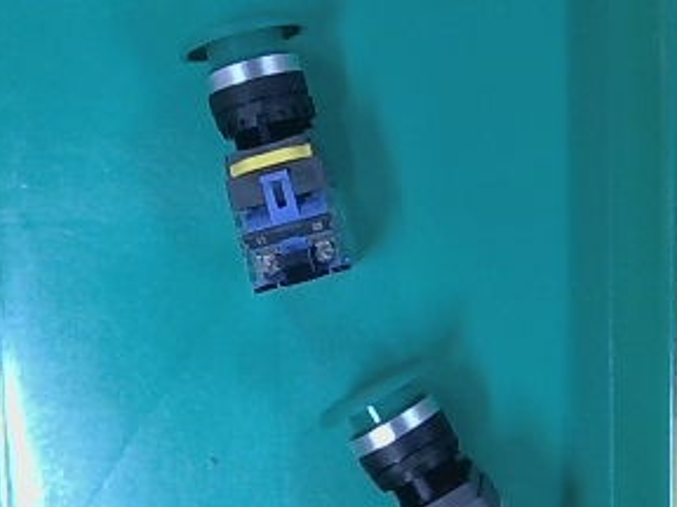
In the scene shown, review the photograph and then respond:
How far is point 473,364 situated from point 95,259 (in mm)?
125

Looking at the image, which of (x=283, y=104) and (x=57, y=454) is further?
(x=57, y=454)

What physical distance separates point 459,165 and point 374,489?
0.11m

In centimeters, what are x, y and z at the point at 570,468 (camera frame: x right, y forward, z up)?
(7.3, 34.3, -6.8)

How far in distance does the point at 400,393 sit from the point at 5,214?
0.455ft

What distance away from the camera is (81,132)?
350 millimetres

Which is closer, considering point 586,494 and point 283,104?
point 283,104

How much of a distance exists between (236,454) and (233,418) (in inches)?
0.45

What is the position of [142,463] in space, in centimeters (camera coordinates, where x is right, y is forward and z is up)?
(-6.4, 35.1, -6.8)

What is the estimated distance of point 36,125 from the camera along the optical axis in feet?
1.15

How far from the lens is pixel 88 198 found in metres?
0.35

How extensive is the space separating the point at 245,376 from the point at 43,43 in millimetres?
123

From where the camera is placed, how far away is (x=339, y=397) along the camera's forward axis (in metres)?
0.35

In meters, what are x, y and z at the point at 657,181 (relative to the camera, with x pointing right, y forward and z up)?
(0.093, 0.323, 0.021)

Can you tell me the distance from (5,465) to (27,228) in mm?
78

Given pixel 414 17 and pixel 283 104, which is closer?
pixel 283 104

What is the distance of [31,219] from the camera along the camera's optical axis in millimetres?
352

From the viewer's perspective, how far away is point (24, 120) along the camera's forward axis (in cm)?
35.1

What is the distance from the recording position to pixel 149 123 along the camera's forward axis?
349mm

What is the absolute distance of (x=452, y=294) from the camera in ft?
1.13

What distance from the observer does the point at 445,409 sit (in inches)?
13.60
